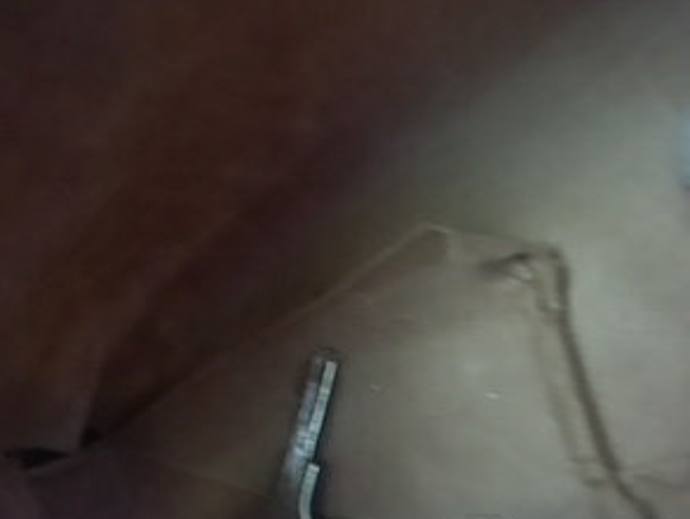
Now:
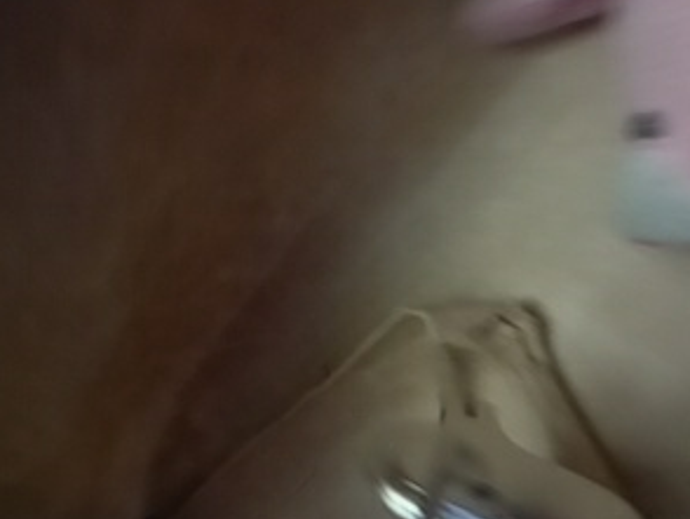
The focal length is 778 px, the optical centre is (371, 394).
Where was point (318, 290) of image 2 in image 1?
[324, 206]
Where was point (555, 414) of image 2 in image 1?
[555, 371]
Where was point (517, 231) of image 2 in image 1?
[551, 175]
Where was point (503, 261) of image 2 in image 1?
[530, 205]
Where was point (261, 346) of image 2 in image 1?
[251, 258]
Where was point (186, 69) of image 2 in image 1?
out of view
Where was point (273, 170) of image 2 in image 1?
[308, 60]
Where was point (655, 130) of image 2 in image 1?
out of view
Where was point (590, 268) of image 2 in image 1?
[620, 225]
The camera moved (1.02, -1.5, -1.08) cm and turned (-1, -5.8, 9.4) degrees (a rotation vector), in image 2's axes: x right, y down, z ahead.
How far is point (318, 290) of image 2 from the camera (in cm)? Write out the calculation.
In image 1: (324, 206)
Lens distortion: small
With the camera's turn undone = (324, 206) rotated by (1, 5.8, -9.4) degrees = (371, 196)
Shift in y = 196 - 290 = -94 px
Pixels from centre = 196 - 394 = -198 px
Depth = (focal length * move down - pixels from centre * move ahead) / shift = (778 * (-1.5) - (-198) * (-1.08)) / (-94) = (-1167 - 213.84) / (-94) = -1380.84 / (-94) = 14.7 cm
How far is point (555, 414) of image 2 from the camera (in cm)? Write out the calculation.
In image 1: (555, 371)
Lens distortion: small
With the camera's turn undone = (555, 371) rotated by (1, 5.8, -9.4) degrees = (633, 319)
Shift in y = 319 - 414 = -95 px
Pixels from centre = 319 - 394 = -75 px
Depth = (focal length * move down - pixels from centre * move ahead) / shift = (778 * (-1.5) - (-75) * (-1.08)) / (-95) = (-1167 - 81) / (-95) = -1248 / (-95) = 13.1 cm
